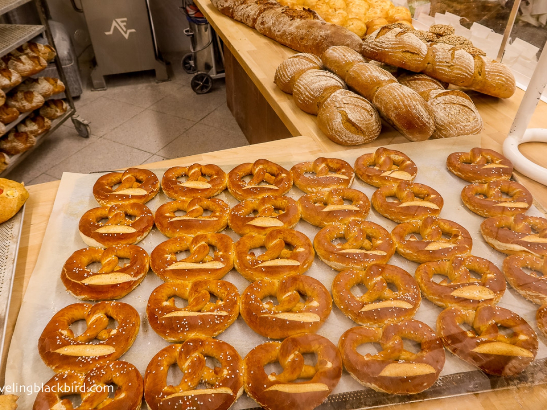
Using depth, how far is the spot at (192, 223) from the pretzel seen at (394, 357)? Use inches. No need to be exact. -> approximately 15 inches
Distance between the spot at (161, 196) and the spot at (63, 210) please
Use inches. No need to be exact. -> approximately 7 inches
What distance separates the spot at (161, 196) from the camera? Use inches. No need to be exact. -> approximately 36 inches
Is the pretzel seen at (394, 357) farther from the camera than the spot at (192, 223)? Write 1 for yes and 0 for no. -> 0
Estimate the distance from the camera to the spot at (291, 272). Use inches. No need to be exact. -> approximately 31 inches
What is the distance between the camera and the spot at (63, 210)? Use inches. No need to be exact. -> approximately 35 inches
